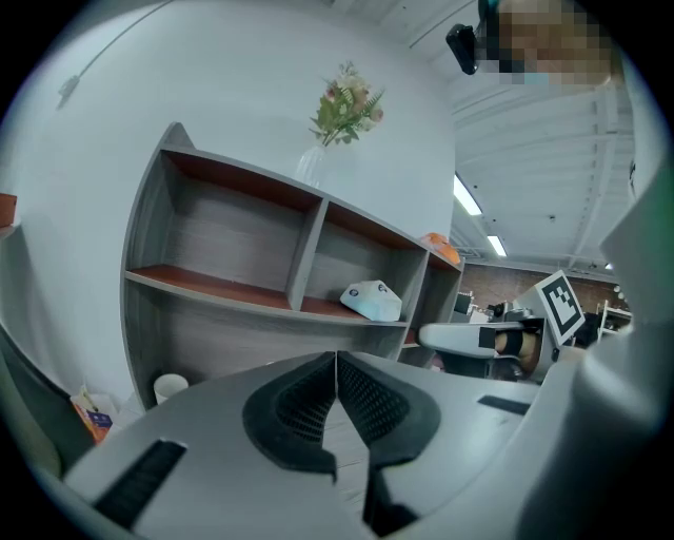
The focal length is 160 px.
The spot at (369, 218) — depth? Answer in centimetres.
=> 31.7
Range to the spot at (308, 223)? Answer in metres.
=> 0.319
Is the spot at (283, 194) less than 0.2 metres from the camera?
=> no
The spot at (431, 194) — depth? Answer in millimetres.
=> 593
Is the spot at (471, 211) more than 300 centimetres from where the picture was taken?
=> no
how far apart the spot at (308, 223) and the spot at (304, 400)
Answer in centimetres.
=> 30.4
